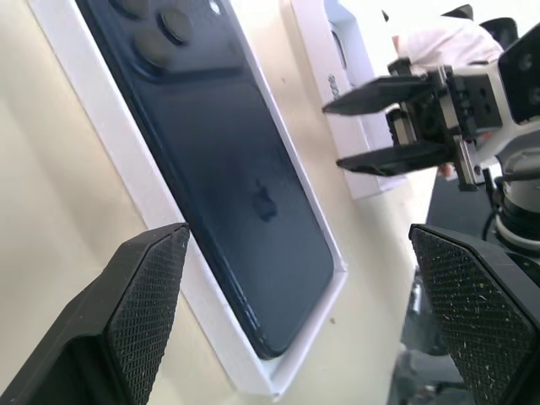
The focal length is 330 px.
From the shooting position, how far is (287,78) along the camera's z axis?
273 millimetres

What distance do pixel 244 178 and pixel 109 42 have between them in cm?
7.5

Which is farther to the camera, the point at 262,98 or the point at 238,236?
the point at 262,98

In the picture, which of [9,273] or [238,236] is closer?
[9,273]

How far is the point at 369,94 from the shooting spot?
0.20 metres

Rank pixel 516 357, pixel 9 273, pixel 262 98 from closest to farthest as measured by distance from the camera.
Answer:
pixel 516 357 → pixel 9 273 → pixel 262 98

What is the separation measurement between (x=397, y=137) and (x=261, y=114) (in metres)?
0.10

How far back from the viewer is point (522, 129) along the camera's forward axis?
0.19m

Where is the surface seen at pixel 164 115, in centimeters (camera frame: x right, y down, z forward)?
(-4.0, -3.4, 12.5)

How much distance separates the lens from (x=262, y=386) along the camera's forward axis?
0.438 feet

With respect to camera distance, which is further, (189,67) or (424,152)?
(424,152)

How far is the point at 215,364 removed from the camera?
0.14 meters

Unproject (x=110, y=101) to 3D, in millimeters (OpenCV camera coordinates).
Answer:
(-55, -36, 115)

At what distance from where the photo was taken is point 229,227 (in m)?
0.14

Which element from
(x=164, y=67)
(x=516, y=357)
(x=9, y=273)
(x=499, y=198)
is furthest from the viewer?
(x=499, y=198)

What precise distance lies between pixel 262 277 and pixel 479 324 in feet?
0.30

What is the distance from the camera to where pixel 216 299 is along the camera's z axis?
0.409 ft

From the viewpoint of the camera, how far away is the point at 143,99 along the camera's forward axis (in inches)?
4.65

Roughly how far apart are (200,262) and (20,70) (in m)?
0.09

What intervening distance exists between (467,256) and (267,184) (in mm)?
111

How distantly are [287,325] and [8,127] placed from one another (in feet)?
0.42

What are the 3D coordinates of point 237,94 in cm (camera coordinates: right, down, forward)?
(-1.7, -5.8, 17.2)

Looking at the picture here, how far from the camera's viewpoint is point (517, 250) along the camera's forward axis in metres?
0.34
